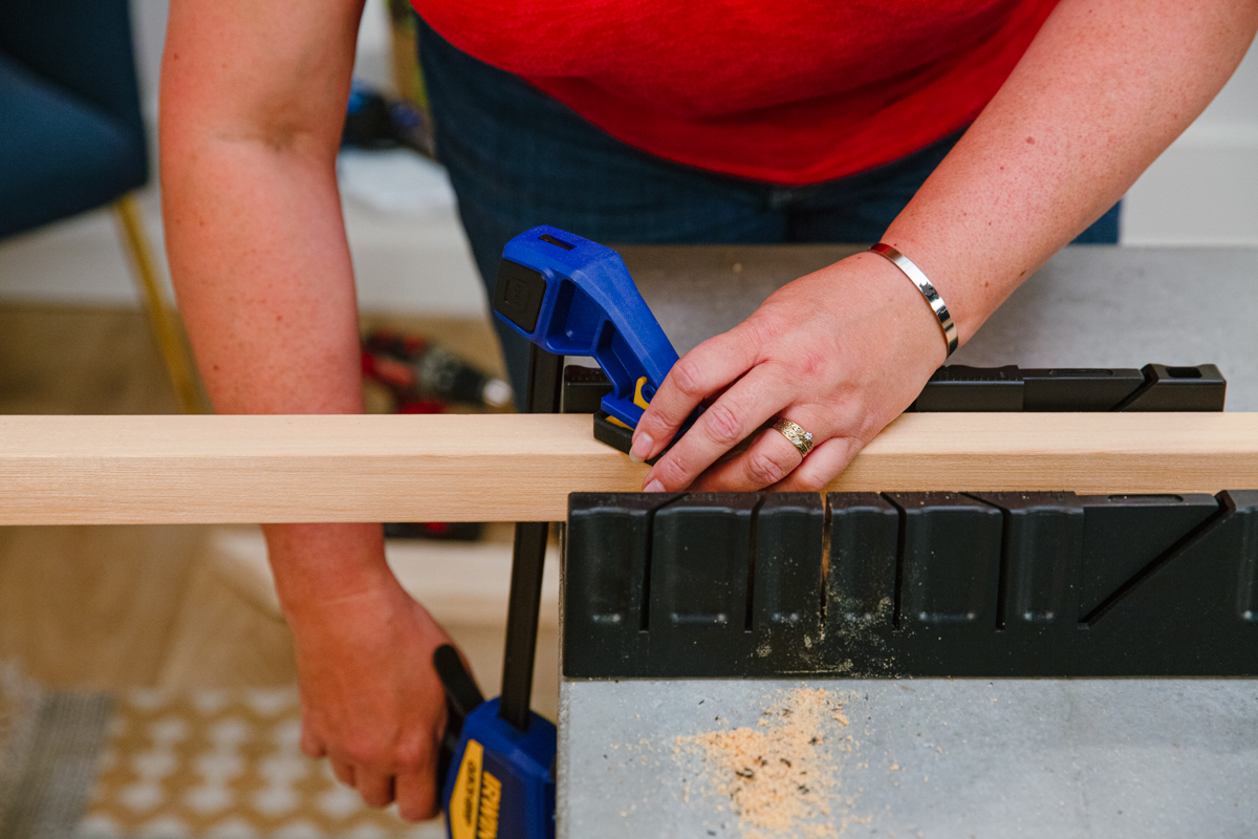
The silver cuff bracelet @ column 923, row 288 — real length?
1: 1.3 inches
2: 4.0 inches
3: 2.3 inches
3: 2.3 inches
Tell me how far into the scene the blue jeans @ column 625, row 183 sits, measured from the camera.
1: 37.3 inches
2: 20.7 inches
1: 37.3 inches
Taking depth into account, what's the distance between the blue clamp @ column 584, row 314 and the silver cuff bracelet @ column 923, row 288?
1: 26.3 inches
2: 5.9 inches
3: 16.0 inches
4: 9.7 inches
2: 5.9 inches
